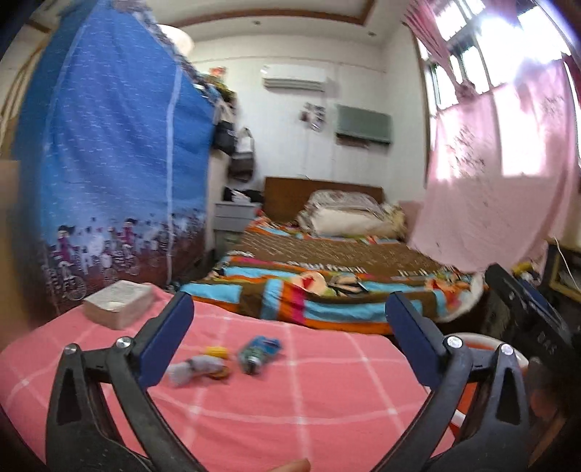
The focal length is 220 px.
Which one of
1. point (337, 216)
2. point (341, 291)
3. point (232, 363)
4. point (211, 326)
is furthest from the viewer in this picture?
point (337, 216)

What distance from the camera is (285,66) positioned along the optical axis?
7.437ft

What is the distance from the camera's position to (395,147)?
2.310 m

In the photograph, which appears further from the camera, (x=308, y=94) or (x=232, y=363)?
(x=308, y=94)

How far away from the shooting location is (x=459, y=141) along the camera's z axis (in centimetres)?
119.3

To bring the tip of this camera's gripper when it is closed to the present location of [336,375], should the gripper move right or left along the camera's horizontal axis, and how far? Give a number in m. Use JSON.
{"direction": "right", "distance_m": 0.066}

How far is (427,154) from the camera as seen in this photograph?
5.367 ft

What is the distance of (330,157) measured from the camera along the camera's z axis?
101.51 inches

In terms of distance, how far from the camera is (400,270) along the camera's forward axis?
108.8cm

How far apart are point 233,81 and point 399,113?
7.061 ft

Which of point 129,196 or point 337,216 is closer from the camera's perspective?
point 129,196

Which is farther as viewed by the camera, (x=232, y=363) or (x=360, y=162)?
(x=360, y=162)

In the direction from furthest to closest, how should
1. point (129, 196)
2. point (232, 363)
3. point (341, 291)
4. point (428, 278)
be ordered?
point (428, 278)
point (129, 196)
point (341, 291)
point (232, 363)

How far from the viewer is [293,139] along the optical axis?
100.59 inches

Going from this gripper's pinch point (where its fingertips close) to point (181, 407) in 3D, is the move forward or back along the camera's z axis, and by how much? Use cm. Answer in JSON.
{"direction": "forward", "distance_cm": 2.7}

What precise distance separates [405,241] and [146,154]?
2207 mm

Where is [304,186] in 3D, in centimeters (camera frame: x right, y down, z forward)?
(20.9, -52.5, 252.0)

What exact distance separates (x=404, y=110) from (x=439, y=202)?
129.3 cm

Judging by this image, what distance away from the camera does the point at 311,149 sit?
2571 millimetres

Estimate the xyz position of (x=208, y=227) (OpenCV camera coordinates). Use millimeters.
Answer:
(-736, -42, 2024)

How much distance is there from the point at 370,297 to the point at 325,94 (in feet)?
8.754

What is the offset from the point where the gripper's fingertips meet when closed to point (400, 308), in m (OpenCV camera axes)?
(0.053, 0.001, -0.041)

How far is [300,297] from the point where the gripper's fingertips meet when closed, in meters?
0.538

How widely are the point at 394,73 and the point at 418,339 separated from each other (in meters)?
3.180

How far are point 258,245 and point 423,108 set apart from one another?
6.440 feet

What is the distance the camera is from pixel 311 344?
31.1 cm

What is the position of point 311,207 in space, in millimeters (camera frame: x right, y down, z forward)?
(244, -237, 2156)
